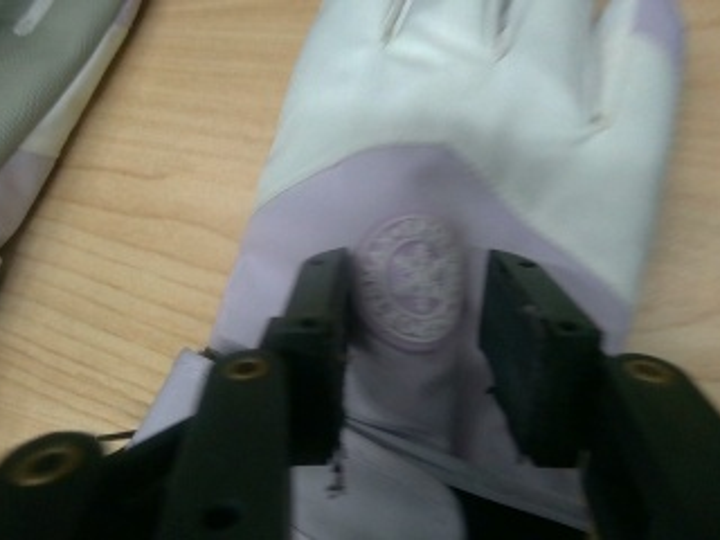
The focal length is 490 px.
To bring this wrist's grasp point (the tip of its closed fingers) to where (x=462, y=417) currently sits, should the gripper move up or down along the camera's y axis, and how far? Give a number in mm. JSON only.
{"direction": "down", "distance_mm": 21}

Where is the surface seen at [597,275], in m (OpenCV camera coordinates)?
(0.050, 0.001, 0.102)

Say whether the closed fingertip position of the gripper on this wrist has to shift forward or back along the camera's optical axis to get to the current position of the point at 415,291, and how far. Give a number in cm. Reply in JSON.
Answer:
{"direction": "back", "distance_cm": 1.9}

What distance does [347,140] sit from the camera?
10.9 cm

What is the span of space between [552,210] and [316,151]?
0.055 meters

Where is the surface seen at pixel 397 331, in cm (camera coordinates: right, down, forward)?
(0.7, 1.2, 9.3)

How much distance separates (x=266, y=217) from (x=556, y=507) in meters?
0.088

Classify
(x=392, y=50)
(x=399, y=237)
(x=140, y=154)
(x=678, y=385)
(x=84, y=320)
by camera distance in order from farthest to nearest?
(x=140, y=154) → (x=84, y=320) → (x=392, y=50) → (x=399, y=237) → (x=678, y=385)

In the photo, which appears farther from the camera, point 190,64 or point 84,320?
point 190,64

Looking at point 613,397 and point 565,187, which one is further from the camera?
point 565,187

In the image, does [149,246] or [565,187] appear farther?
[149,246]

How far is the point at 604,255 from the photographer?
3.98 inches

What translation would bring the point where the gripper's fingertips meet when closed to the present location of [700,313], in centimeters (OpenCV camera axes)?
(8.2, 0.6, 1.9)

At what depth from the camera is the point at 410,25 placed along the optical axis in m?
0.118

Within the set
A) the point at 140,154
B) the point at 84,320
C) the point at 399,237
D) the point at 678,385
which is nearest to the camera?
the point at 678,385

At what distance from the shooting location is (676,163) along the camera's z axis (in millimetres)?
146

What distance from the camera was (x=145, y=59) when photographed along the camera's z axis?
203mm

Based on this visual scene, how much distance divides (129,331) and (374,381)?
10.5cm

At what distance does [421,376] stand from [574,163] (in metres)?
0.055

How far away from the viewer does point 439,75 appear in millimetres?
107

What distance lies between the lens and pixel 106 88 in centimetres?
20.1

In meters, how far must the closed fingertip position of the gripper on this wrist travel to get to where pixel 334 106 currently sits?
0.049

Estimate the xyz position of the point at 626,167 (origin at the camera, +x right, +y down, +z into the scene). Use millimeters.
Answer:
(56, -21, 101)

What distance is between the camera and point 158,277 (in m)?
0.167

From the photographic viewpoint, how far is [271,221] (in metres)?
0.121

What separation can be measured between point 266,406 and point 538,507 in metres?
0.055

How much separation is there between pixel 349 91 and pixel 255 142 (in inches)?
2.86
